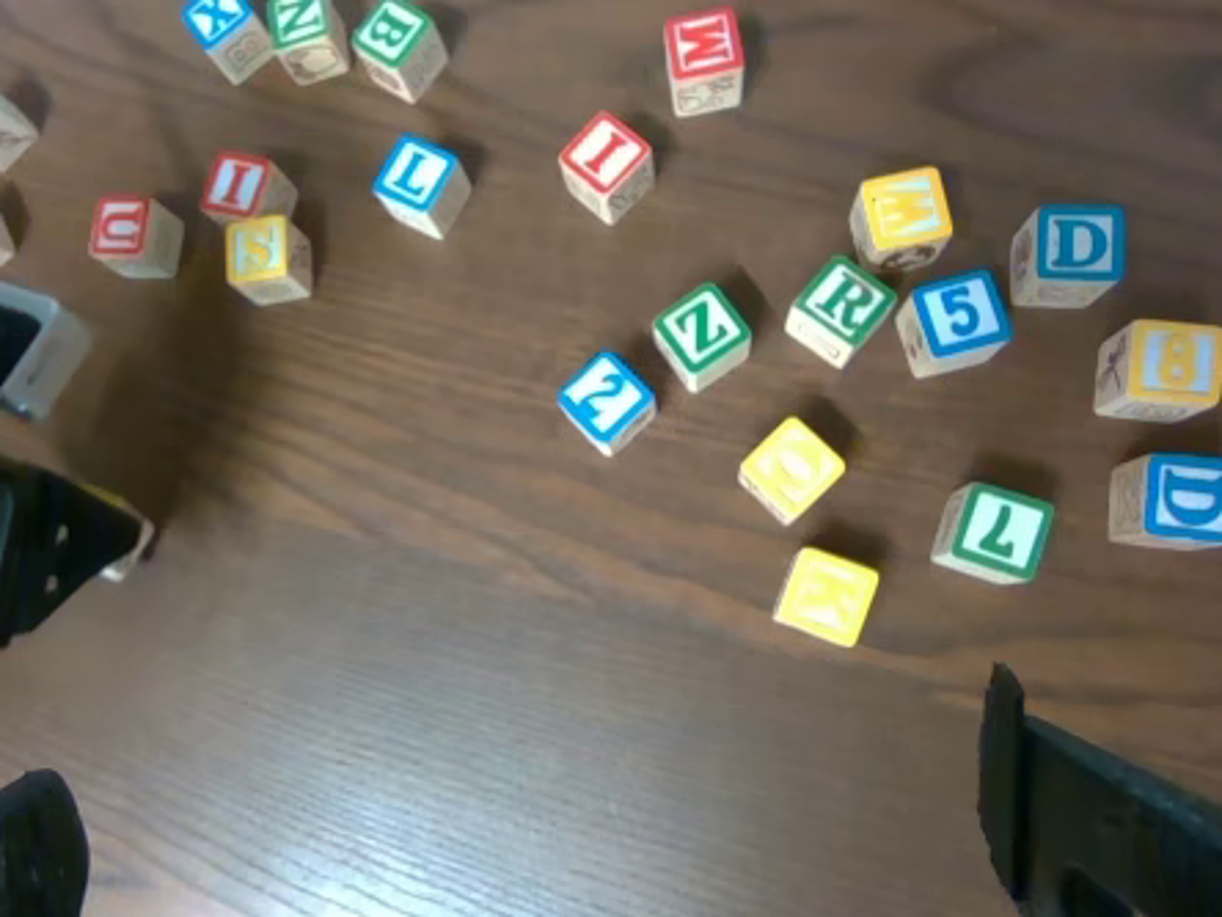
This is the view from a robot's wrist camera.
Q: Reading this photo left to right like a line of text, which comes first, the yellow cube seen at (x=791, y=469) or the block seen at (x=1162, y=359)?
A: the yellow cube
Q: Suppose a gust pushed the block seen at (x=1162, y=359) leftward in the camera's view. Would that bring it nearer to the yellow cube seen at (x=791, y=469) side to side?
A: yes
